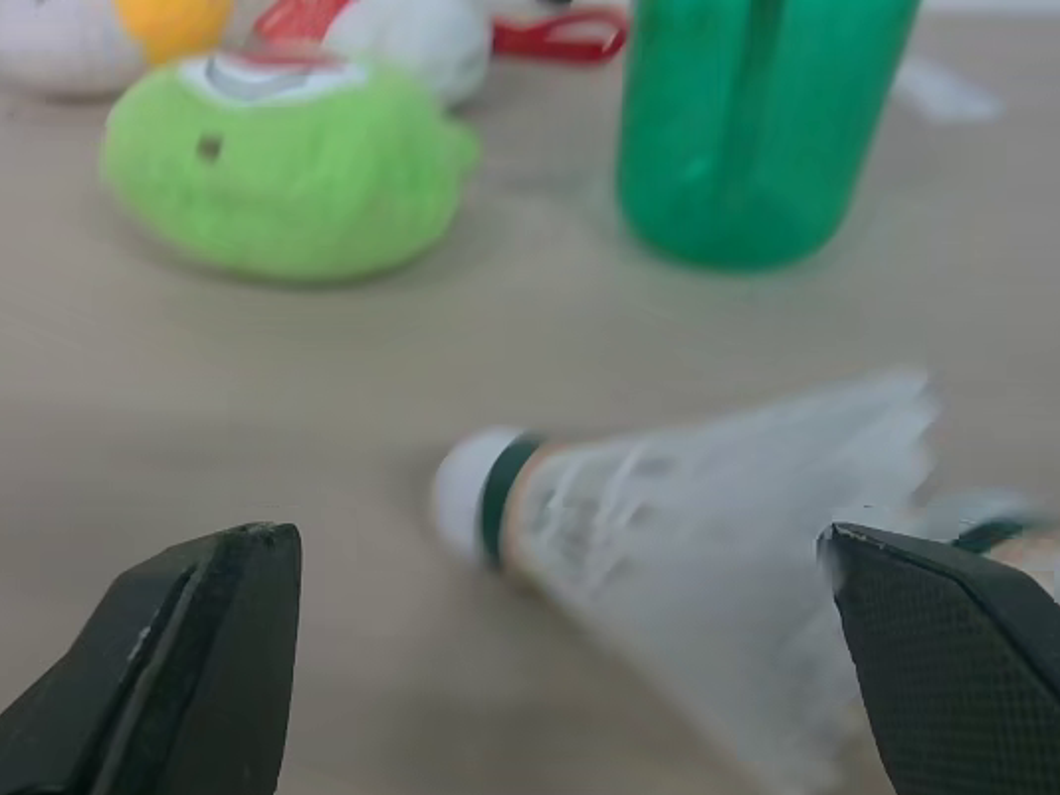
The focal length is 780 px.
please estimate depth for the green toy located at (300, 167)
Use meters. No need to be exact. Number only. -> 0.19
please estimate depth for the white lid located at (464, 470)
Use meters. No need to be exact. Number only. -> 0.15
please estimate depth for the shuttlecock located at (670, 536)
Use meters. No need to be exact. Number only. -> 0.12
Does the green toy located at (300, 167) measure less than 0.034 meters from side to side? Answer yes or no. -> no
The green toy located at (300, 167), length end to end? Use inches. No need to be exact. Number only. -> 4
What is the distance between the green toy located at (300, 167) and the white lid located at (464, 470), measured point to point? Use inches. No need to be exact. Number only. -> 4
